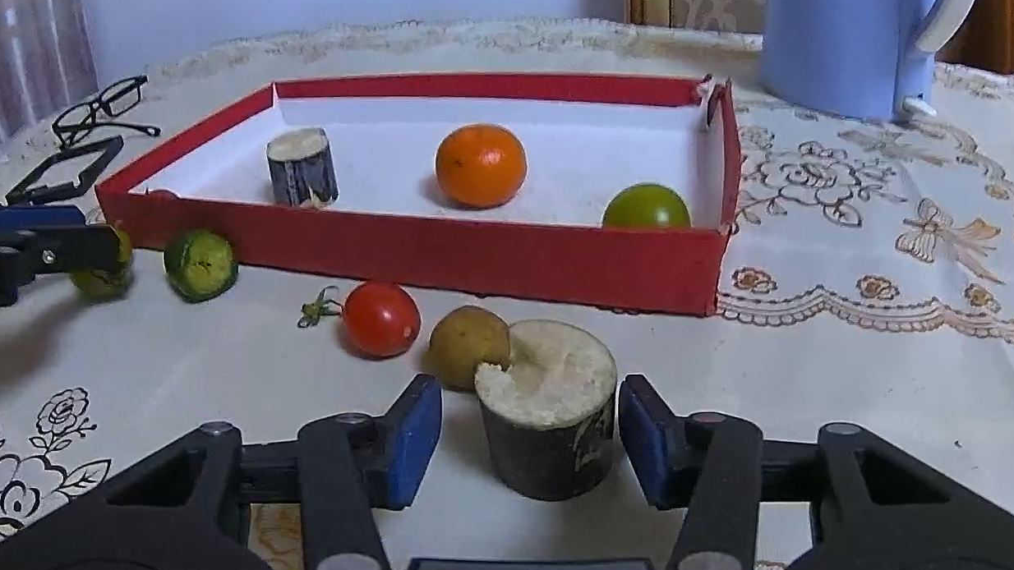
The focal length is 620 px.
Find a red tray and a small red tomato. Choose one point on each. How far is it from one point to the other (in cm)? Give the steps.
Red tray: at (594, 137), depth ≈ 36.7 cm
Small red tomato: at (380, 315), depth ≈ 19.8 cm
Difference in the image plane ≈ 12.4 cm
Depth difference = 36.7 − 19.8 = 16.9 cm
Total distance = √(difference in the image plane² + depth difference²) = √(12.4² + 16.9²) = 21.0 cm
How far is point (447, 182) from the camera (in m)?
0.29
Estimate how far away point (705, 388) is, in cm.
18.4
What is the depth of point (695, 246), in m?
0.20
